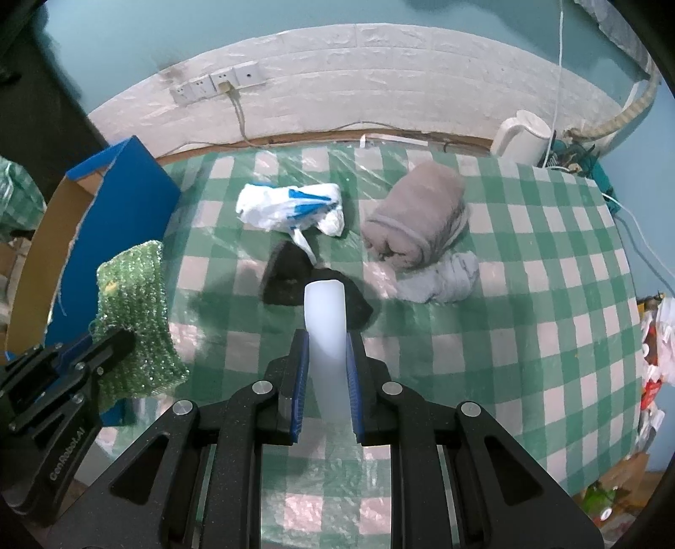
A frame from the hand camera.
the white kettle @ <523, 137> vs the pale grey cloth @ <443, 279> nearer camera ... The pale grey cloth.
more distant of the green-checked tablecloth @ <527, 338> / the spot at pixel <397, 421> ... The green-checked tablecloth @ <527, 338>.
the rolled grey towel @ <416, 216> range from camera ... 18.8 cm.
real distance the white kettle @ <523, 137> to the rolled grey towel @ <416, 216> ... 63.4 cm.
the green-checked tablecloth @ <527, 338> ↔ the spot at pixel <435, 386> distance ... 11.0 cm.
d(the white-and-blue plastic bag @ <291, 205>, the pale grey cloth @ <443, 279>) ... 14.1 cm.
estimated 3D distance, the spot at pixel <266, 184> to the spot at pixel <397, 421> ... 26.6 cm.
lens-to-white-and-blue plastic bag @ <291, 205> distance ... 21.1 cm.
